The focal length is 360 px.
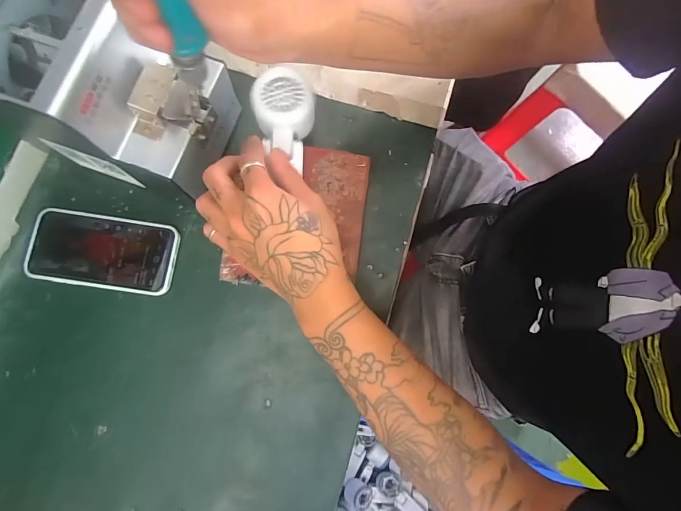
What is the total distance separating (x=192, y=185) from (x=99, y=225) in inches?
4.06

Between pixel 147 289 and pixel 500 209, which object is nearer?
pixel 147 289

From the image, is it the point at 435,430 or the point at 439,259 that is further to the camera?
the point at 439,259

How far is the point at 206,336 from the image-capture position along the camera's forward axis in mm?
377

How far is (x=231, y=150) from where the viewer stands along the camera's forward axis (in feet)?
1.36

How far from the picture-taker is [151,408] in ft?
1.20

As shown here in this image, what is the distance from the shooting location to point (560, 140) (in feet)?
4.01

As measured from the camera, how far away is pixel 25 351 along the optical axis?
365 mm

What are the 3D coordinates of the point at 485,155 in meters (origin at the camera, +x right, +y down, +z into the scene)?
(0.224, -0.154, 0.558)

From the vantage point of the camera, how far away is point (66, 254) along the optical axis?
1.226 ft

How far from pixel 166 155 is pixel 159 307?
0.16 m

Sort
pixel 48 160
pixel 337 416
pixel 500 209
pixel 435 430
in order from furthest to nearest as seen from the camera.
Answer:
1. pixel 500 209
2. pixel 48 160
3. pixel 337 416
4. pixel 435 430

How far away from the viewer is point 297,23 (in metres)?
0.23

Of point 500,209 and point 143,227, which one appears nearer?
point 143,227

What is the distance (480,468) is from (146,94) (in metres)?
0.39

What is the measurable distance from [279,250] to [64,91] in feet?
0.63

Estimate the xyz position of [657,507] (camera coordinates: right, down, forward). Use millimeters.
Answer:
(176, 141, 201)

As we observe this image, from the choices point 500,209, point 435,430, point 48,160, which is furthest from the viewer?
point 500,209

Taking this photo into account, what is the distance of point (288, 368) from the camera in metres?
0.37

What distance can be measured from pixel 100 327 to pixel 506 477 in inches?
15.76

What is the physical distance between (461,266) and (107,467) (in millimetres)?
465

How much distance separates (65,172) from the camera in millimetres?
398

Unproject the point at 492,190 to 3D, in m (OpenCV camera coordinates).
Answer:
(0.228, -0.098, 0.544)
